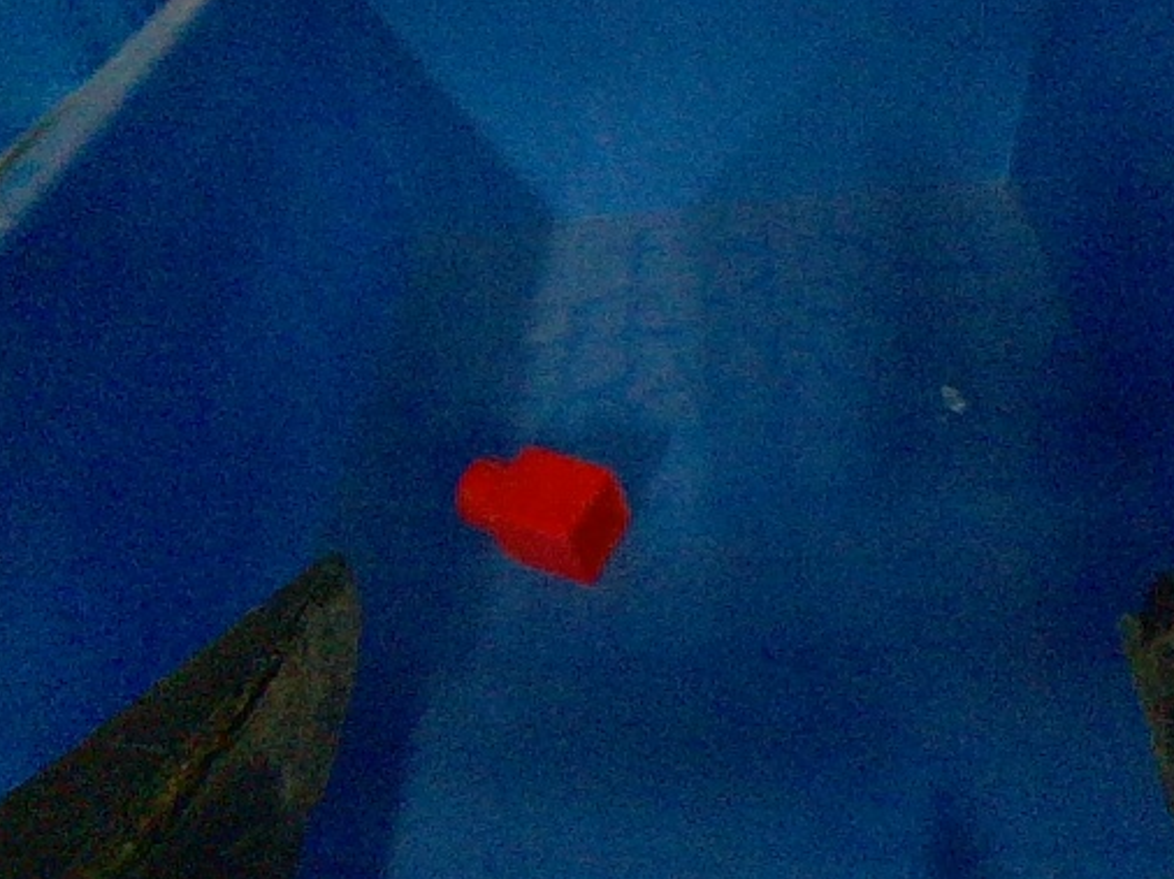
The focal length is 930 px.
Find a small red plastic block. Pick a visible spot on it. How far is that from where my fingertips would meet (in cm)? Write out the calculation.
Where the fingertips would meet: at (738, 591), depth ~ 10.1 cm
Small red plastic block: at (546, 513), depth ~ 31.9 cm
Ahead = object depth - fingertip depth = 31.9 - 10.1 = 21.8 cm
Right of the fingertips ~ -4.7 cm
Down from the fingertips ~ 2.2 cm
Straight-line distance = sqrt(ahead**2 + right**2 + down**2) = sqrt(21.8**2 + (-4.7)**2 + 2.2**2) = 22.4 cm
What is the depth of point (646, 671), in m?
0.310
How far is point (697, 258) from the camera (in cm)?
45.8
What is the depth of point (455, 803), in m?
0.287
